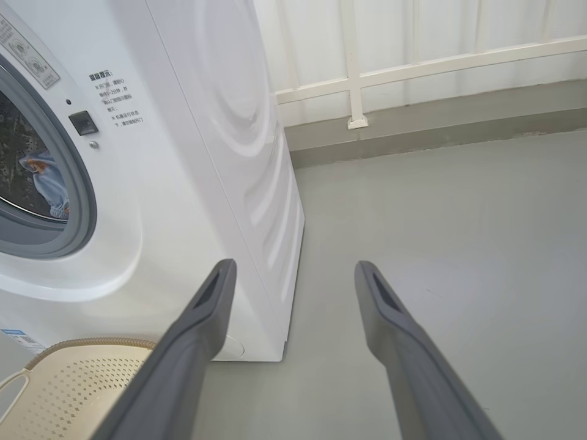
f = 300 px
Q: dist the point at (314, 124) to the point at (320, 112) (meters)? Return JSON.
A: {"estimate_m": 0.056}
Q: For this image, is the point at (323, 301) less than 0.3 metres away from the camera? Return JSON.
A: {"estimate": false}
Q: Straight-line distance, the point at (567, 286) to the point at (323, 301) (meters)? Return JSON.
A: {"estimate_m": 0.428}
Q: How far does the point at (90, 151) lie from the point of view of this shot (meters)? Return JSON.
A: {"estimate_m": 0.312}
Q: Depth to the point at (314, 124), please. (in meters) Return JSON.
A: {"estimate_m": 1.152}
